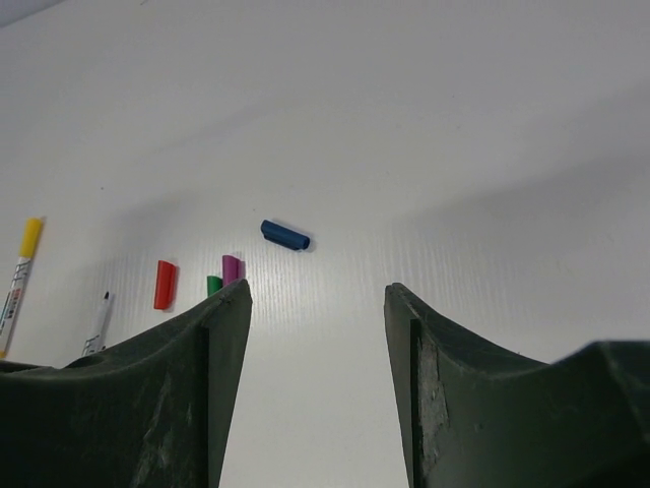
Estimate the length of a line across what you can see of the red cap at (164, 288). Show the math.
Real size ≈ 4.0 cm
Endpoints: (163, 309), (167, 262)
Size in pixels = sqrt((167 - 163)^2 + (309 - 262)^2) = 47 px
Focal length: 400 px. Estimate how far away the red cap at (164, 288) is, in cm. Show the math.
Distance from the camera = focal length * real size / size in pixels = 400 * 4.0 / 47 = 34.0 cm
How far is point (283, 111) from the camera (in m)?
0.363
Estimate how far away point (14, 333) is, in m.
0.383
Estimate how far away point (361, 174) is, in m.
0.318
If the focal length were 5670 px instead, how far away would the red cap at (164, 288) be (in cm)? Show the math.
Distance from the camera = focal length * real size / size in pixels = 5670 * 4.0 / 47 = 482.6 cm
